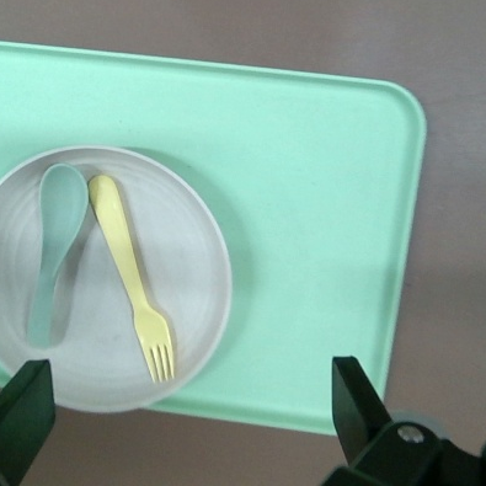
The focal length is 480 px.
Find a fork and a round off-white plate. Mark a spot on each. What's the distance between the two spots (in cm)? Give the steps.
Fork: pixel (151, 326), depth: about 35.6 cm
Round off-white plate: pixel (100, 369), depth: about 36.9 cm
Offset in the image plane: about 5.7 cm
Depth offset = 36.9 - 35.6 = 1.3 cm
Straight-line distance = sqrt(offset in the image plane^2 + depth offset^2) = sqrt(5.7^2 + 1.3^2) = 5.8 cm
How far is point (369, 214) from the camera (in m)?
0.345
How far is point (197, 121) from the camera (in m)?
0.347
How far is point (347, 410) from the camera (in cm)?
12.9
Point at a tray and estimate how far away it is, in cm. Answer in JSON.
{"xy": [302, 163], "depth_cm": 34.5}
